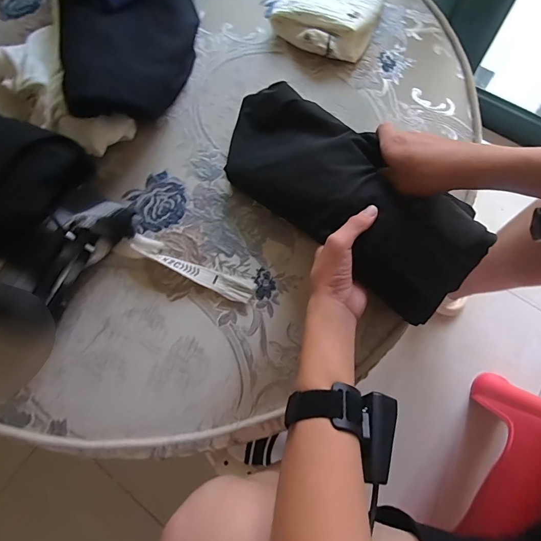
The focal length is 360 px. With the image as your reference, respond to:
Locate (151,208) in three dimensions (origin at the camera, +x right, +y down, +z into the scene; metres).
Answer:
(-0.144, -0.078, 0.450)

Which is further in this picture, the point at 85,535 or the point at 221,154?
the point at 85,535

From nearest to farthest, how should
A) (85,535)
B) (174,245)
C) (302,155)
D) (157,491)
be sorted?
1. (302,155)
2. (174,245)
3. (157,491)
4. (85,535)

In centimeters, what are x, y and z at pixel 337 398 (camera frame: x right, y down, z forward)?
(5.4, 10.0, 28.8)

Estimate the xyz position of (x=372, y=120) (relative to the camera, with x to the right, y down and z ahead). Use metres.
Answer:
(0.133, -0.196, 0.440)

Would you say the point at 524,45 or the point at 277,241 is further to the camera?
the point at 524,45

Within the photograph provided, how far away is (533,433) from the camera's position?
1.663ft

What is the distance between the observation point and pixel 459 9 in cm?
94.9

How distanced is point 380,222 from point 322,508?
0.809 ft

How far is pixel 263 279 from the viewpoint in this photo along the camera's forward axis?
41.5cm

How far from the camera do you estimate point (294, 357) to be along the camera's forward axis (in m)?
0.404

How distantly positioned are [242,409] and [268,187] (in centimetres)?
24.6

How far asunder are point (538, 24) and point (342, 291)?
1.520 meters

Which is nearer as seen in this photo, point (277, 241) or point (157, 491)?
point (277, 241)

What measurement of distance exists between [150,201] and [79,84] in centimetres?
14.7

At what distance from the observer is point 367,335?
0.415m

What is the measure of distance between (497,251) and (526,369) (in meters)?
0.392

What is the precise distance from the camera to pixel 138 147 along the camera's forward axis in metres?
0.475

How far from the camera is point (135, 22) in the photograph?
45.3 centimetres

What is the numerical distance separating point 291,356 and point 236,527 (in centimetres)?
16.1

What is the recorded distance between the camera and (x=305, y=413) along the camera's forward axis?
28.6cm

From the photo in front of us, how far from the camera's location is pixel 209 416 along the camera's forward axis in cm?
40.9

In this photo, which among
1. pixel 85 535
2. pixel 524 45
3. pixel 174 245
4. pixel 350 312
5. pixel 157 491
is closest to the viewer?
pixel 350 312
